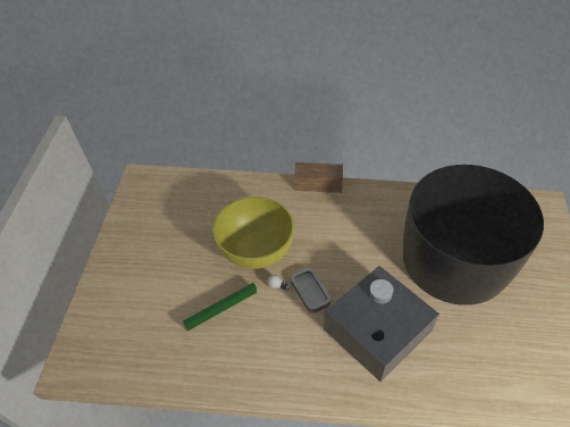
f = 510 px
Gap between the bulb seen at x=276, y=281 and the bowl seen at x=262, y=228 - 17 mm
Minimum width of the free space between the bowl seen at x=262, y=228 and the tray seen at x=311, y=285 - 35 mm
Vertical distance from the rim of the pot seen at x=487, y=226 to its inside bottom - 131 mm
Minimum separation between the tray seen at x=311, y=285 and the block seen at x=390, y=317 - 26 mm
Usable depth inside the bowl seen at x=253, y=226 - 63 mm
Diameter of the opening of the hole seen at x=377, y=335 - 21 mm
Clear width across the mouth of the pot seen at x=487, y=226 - 214 mm
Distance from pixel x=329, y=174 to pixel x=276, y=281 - 258 mm
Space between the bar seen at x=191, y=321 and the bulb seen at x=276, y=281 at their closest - 22 mm
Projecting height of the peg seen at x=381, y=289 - 14 mm
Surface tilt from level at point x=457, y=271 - 89 deg
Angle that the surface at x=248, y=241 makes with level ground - 1 deg
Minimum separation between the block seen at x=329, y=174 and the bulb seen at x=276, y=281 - 219 mm
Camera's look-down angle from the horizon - 49 deg
